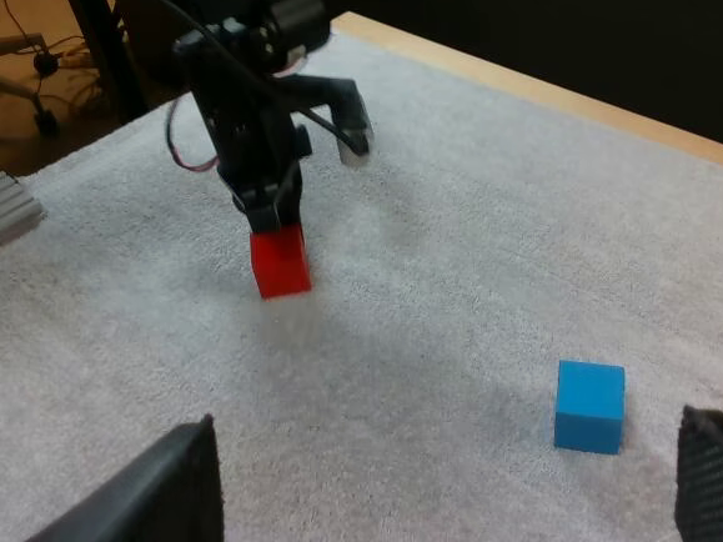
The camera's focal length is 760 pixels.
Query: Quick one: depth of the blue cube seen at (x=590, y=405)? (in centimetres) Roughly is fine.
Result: About 46 cm.
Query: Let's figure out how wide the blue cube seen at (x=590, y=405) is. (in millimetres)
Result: About 39 mm, judging by the image.
